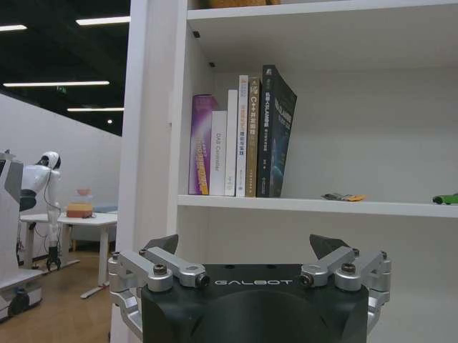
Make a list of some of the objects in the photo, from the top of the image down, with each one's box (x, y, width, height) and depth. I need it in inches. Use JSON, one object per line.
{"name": "white bookshelf", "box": [130, 0, 328, 343], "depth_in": 26.7}
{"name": "black book", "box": [257, 65, 40, 132], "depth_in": 23.7}
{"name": "white book", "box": [235, 75, 13, 122], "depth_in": 21.7}
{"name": "brown book", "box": [245, 76, 15, 121], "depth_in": 21.5}
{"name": "white book", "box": [225, 89, 13, 108], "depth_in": 21.7}
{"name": "purple book", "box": [188, 94, 30, 101], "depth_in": 22.4}
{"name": "white book", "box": [209, 111, 18, 85], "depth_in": 22.1}
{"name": "orange and gray toy", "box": [321, 193, 45, 9], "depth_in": 21.1}
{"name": "orange box", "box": [67, 210, 26, 8], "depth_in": 118.0}
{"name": "white table", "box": [20, 213, 97, 86], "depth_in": 115.8}

